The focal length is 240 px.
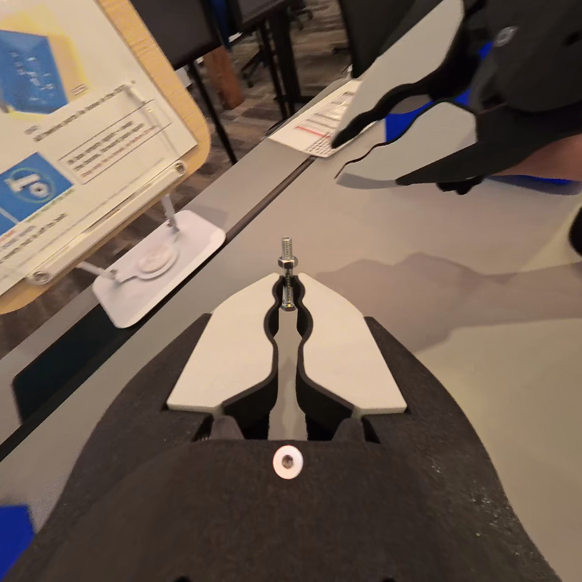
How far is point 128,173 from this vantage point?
0.286 meters

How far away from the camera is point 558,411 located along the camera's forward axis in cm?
20.6

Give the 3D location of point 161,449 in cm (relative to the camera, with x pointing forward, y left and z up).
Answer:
(5.4, 2.9, -3.5)

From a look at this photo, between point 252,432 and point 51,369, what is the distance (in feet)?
1.125

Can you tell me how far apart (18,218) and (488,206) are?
1.794 feet

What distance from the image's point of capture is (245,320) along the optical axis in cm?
9.2

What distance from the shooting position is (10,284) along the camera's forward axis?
24.8cm

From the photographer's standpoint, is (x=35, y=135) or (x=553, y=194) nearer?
(x=35, y=135)

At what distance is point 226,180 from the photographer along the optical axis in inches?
20.94

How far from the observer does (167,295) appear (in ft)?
1.292

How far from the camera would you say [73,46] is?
0.241 m

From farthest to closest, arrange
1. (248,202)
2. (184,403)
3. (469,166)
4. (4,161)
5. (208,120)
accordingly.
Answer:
(208,120)
(248,202)
(4,161)
(469,166)
(184,403)

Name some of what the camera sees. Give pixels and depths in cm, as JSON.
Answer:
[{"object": "threaded steel bolt", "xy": [286, 271], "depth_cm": 13.6}]

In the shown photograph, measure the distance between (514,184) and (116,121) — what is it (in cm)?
51.0

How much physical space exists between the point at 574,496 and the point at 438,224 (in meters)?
0.289

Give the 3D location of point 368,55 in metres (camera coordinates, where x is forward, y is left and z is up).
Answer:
(0.907, -0.288, 0.874)

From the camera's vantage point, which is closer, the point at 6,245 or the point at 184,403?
the point at 184,403

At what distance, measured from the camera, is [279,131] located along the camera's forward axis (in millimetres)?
586
